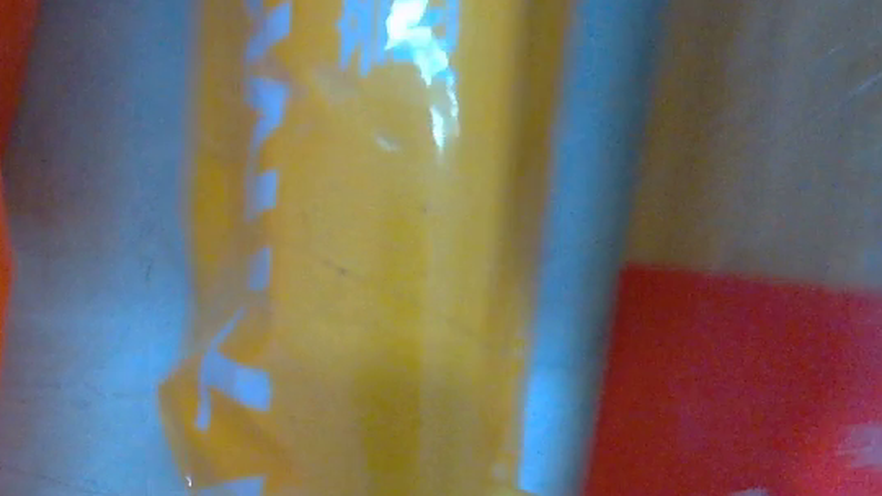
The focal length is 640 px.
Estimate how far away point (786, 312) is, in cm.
8.5
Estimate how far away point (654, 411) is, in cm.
9.6
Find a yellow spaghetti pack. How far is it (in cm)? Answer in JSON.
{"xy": [384, 23], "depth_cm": 5.5}
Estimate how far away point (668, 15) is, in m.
0.105
